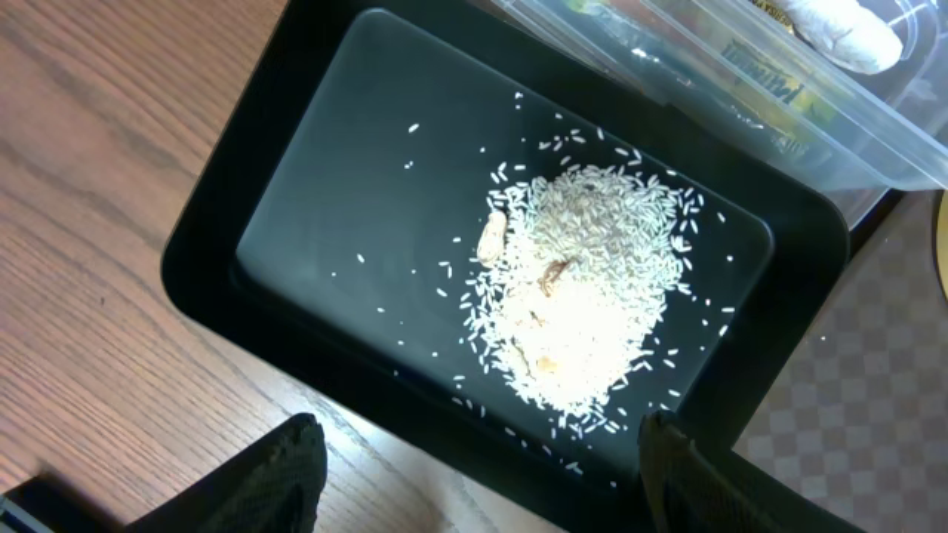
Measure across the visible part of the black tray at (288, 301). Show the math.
Real size ≈ 27.2 cm
Edge pixels: (240, 105), (759, 399)
Size in pixels = √((759 − 240)² + (399 − 105)²) = 596 px
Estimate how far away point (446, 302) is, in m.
0.254
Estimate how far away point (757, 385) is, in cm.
21.9
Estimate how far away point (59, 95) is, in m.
0.261
